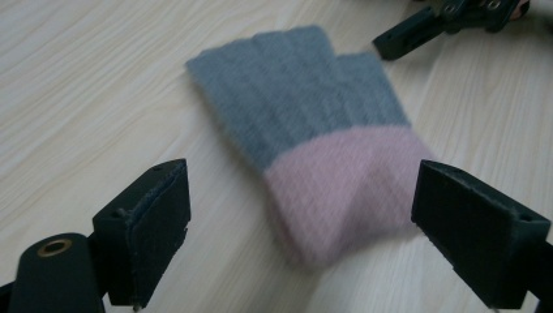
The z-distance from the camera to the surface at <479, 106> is 0.199 metres.
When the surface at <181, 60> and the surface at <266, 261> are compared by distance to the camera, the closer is the surface at <266, 261>.
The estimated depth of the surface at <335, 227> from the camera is 0.133 metres.
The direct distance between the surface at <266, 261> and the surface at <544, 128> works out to 0.210 metres.
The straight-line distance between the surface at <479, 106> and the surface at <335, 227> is 0.150 metres.
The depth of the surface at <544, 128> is 0.194 metres.
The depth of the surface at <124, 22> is 0.210 metres.
